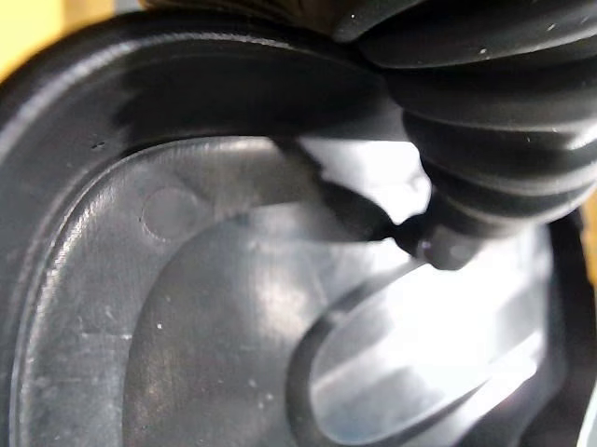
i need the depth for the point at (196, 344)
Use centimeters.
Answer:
7.6 centimeters.
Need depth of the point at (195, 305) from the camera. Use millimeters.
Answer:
76 millimeters.
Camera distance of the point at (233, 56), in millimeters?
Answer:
66 millimeters.
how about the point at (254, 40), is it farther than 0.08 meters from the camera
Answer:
Nope.
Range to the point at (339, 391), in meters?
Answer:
0.099 meters.
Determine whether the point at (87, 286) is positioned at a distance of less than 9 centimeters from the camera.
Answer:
Yep.
